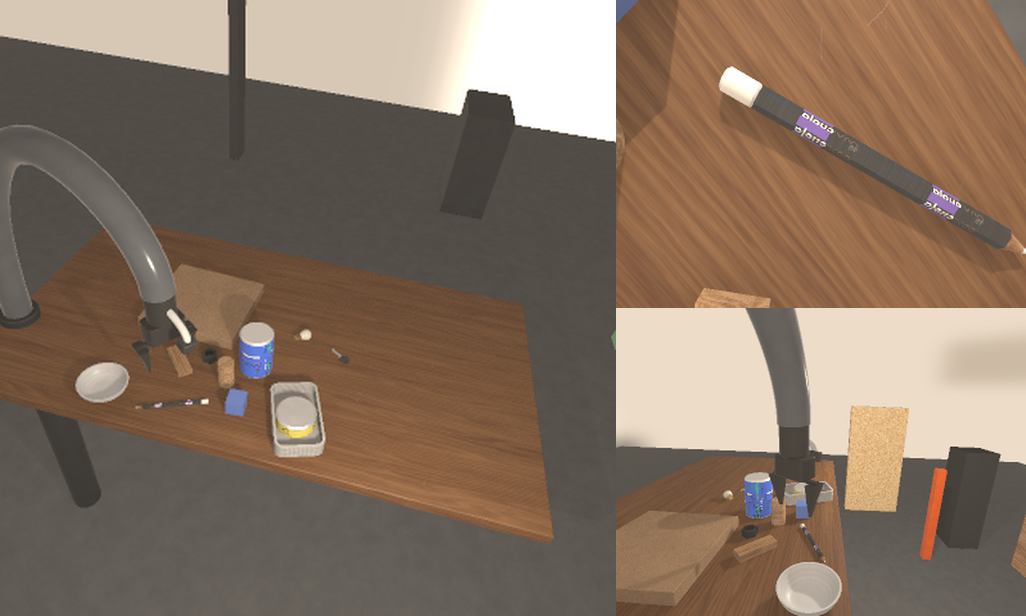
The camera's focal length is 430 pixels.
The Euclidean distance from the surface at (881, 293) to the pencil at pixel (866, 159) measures 6.4 cm.
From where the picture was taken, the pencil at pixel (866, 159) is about 17.2 cm away.
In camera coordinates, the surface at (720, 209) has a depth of 18.4 cm.
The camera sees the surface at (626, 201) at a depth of 18.3 cm.
